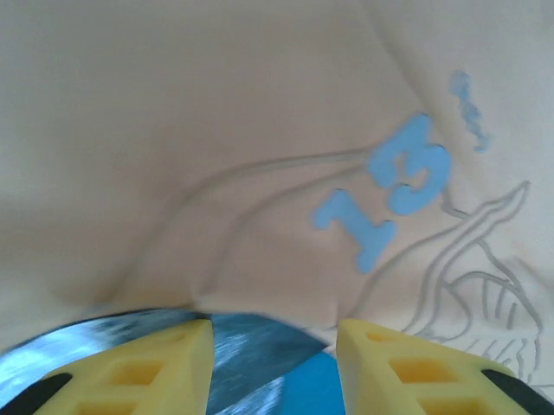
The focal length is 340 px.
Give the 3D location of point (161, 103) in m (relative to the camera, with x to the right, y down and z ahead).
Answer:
(-0.023, -0.022, 0.070)

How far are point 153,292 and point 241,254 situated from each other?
0.079ft

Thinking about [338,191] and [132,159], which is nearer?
[132,159]

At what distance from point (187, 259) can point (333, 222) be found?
4.1cm

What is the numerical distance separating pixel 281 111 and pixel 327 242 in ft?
0.133

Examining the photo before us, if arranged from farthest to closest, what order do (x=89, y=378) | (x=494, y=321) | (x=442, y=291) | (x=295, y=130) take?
(x=494, y=321), (x=442, y=291), (x=295, y=130), (x=89, y=378)

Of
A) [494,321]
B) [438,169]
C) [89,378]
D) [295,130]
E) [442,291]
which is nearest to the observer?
[89,378]

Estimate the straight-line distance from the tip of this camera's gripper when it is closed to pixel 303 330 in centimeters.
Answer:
1.8

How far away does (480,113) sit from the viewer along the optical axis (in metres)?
0.100

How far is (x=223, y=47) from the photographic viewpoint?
7.0 cm

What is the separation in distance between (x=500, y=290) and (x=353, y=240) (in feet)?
0.276

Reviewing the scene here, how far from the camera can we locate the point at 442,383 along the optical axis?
0.194 ft

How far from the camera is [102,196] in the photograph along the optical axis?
0.240 feet

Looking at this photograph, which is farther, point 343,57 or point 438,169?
point 438,169

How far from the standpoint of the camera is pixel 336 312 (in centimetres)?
11.1

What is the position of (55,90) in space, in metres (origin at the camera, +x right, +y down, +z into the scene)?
(-0.041, -0.022, 0.063)

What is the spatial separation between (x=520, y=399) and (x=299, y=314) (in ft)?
0.197

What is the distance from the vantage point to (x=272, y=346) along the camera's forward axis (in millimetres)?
106

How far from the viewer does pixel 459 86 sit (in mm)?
93

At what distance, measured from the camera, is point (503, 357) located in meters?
0.163

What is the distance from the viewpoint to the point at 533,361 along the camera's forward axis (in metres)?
0.176

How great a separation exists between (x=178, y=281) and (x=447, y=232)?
89mm

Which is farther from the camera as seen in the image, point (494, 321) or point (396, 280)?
point (494, 321)

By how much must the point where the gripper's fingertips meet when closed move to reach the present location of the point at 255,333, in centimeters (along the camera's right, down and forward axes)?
(-0.6, 0.2, 0.9)

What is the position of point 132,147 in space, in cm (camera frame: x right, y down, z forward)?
(-2.9, -1.3, 7.2)

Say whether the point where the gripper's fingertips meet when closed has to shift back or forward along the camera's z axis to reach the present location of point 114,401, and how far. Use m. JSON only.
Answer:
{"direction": "back", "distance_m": 0.035}

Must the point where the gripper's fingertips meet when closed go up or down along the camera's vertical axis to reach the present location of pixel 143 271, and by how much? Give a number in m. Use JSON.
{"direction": "up", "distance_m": 0.020}
